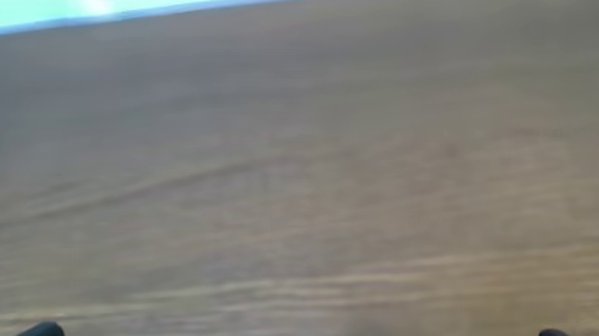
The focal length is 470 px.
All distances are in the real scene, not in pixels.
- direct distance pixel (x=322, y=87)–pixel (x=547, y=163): 23 centimeters
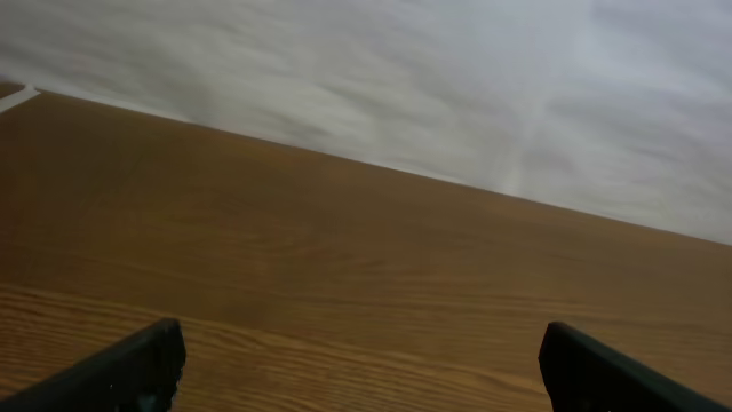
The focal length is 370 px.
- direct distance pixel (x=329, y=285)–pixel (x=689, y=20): 62 centimeters
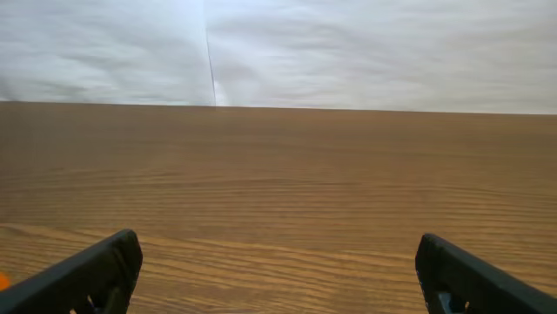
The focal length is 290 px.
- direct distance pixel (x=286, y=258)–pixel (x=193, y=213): 14 centimeters
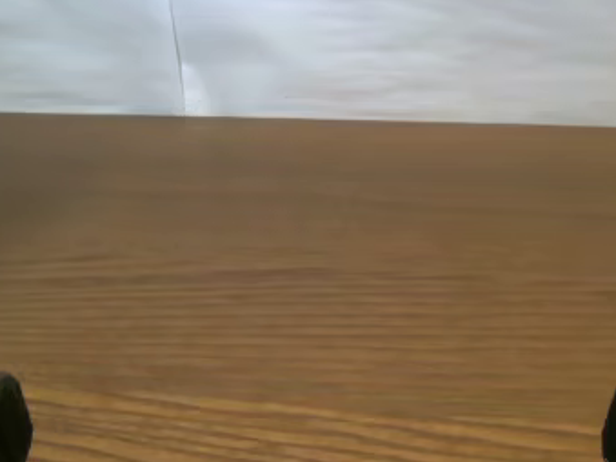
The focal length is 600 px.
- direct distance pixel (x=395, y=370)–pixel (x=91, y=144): 41 centimeters
